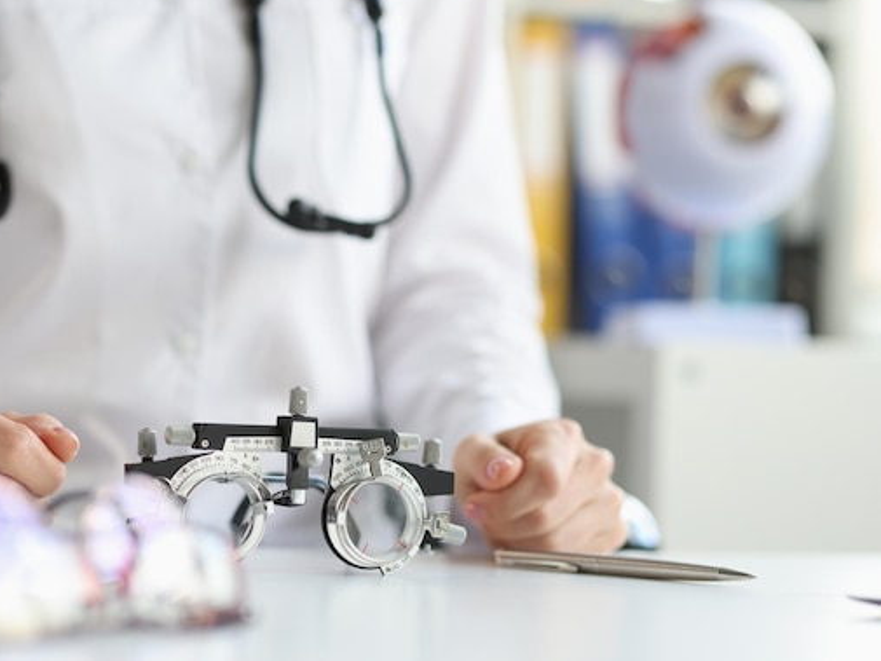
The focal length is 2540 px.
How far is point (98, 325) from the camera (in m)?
1.429
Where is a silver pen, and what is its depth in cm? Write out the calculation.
Pixel: (613, 567)
Opposite edges: (494, 557), (749, 574)
Apparent span = √((749 - 494)² + (574 - 557)²) = 256 px
Real span ≈ 11.9 cm
Depth = focal length · real span / apparent span = 2540 · 11.9 / 256 = 118.1 cm
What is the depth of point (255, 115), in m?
1.451
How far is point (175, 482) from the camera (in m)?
1.068
